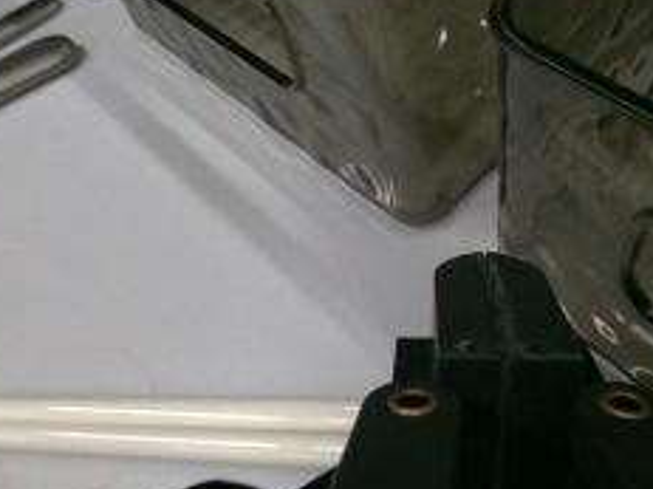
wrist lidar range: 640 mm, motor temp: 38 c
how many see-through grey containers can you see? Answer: there are two see-through grey containers.
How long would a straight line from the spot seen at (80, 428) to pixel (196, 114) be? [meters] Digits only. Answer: 0.102
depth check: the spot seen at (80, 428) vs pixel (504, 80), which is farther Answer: spot seen at (80, 428)
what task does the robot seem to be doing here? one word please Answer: sorting
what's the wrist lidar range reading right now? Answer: 640 mm
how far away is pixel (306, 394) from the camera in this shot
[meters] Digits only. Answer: 0.147
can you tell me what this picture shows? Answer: a black gripper is over a white surface with two smoky clear containers, a pair of thin off-white sticks and the ends of some metal handles at the top left.
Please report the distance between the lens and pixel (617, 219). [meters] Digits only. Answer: 0.096
